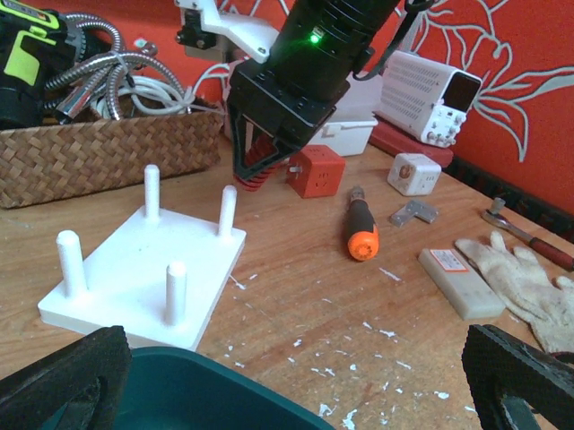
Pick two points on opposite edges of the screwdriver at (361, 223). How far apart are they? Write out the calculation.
True span ≈ 3.8 cm
Opposite edges: (343, 223), (375, 223)
Apparent span = 375 - 343 = 32 px
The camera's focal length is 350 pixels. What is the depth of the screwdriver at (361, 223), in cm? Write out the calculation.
Depth = focal length * true span / apparent span = 350 * 3.8 / 32 = 41.6 cm
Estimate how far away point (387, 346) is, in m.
0.312
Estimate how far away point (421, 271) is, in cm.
41.7
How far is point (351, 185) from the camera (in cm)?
57.5
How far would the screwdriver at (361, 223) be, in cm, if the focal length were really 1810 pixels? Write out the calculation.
Depth = focal length * true span / apparent span = 1810 * 3.8 / 32 = 214.9 cm
